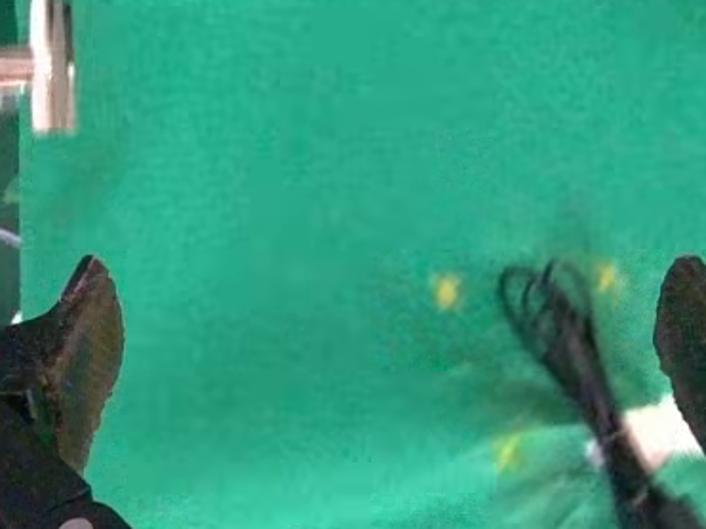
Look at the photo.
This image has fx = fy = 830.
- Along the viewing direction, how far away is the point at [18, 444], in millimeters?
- Approximately 94 mm.
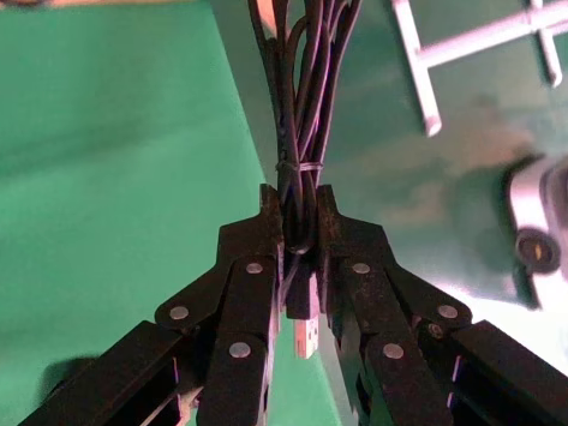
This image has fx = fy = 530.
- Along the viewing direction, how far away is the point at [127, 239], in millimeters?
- Approximately 400 mm.
